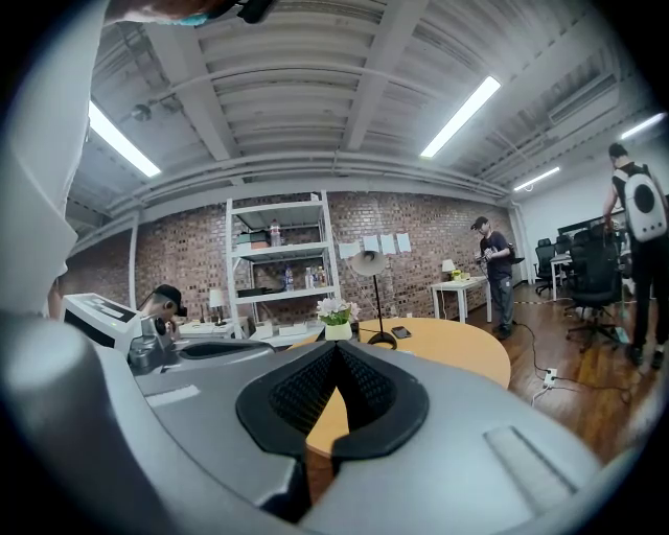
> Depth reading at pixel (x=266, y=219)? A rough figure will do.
Around 5 ft.
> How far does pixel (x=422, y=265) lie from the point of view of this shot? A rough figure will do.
Around 7 ft.
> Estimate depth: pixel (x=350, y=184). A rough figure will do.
Around 7 ft.
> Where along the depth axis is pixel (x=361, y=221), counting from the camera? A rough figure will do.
Around 7 ft.
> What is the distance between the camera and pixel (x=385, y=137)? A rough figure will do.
Around 6 ft.
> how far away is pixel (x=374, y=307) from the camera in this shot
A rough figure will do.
Around 7 ft.
